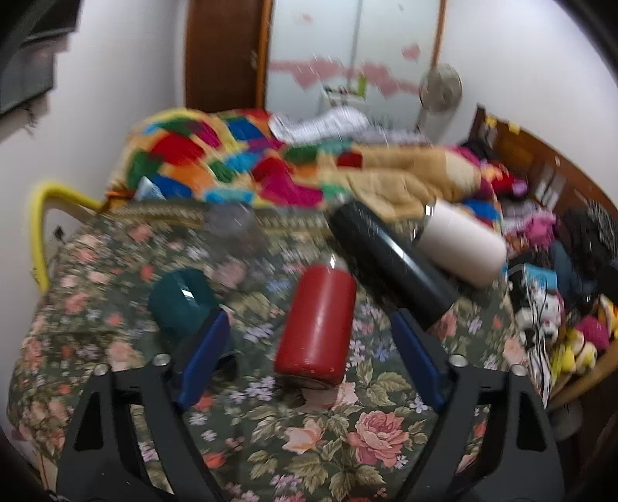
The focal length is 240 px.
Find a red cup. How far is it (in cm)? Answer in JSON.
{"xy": [319, 323], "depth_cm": 18.0}
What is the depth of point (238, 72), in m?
1.855
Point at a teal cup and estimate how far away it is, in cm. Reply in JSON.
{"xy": [182, 299], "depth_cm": 17.2}
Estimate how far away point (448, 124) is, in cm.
151.1
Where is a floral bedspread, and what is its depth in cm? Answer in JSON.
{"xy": [348, 436], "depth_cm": 15.5}
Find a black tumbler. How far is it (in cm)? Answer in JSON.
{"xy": [390, 261], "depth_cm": 23.8}
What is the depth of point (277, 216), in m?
0.453
